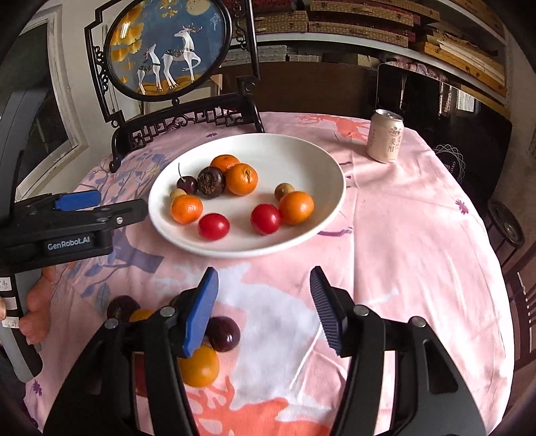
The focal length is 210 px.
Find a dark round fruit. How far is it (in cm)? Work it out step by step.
Pixel: (210, 181)
Opposite edges: (210, 198), (211, 166)
Size in the image = √((211 − 210)² + (198 − 166)²) = 32 px
Actual size ≈ 4.1 cm
Depth = focal length × actual size ÷ size in the image = 210 × 4.1 ÷ 32 = 26.9 cm
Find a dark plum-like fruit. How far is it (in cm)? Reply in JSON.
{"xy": [222, 333], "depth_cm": 13.5}
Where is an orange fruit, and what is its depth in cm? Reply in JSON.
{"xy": [200, 367], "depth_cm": 11.2}
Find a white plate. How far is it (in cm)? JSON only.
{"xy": [302, 151], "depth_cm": 31.4}
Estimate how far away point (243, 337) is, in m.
0.151
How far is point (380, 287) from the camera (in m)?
0.167
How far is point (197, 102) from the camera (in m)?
0.408
